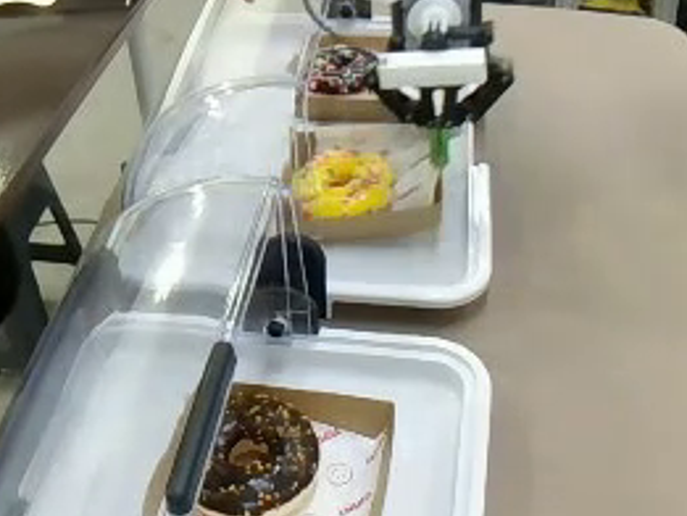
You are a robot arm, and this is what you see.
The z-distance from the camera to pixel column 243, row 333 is 68 centimeters.
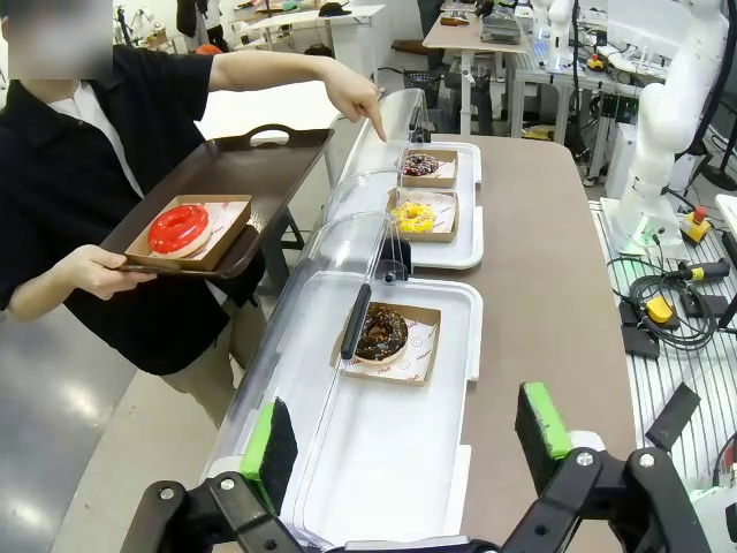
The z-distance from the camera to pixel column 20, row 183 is 42 centimeters.
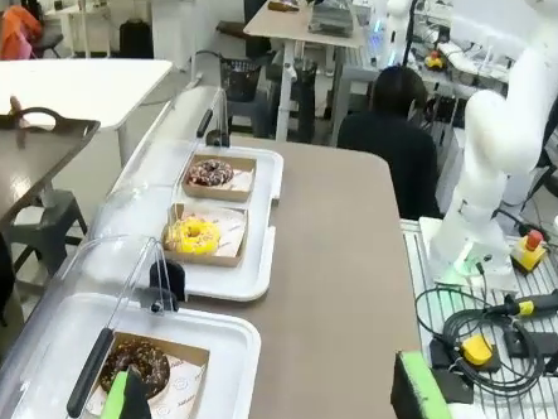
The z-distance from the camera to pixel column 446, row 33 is 248 centimeters.
